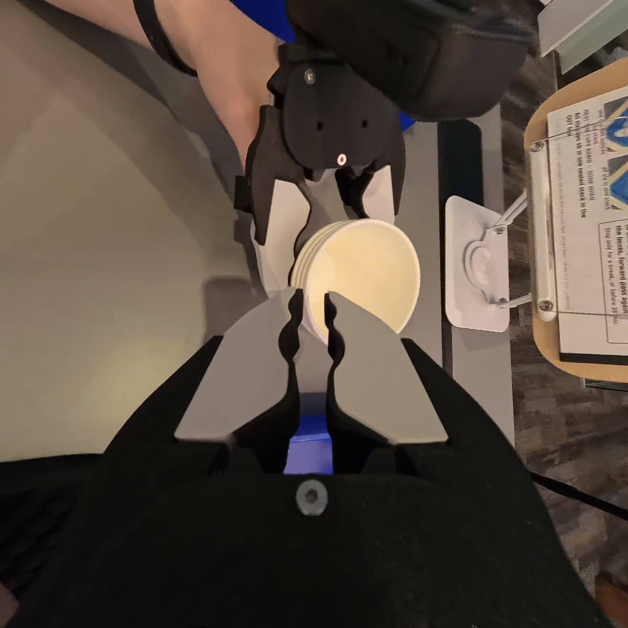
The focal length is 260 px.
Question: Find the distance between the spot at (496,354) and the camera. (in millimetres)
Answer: 469 millimetres

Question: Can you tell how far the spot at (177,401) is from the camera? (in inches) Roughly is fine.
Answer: 3 inches

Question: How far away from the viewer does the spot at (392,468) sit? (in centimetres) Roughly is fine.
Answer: 6 centimetres

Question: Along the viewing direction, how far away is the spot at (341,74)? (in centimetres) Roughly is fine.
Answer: 14 centimetres

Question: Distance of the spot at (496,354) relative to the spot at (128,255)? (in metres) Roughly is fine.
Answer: 0.56 metres

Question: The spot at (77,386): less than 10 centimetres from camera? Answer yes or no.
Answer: No

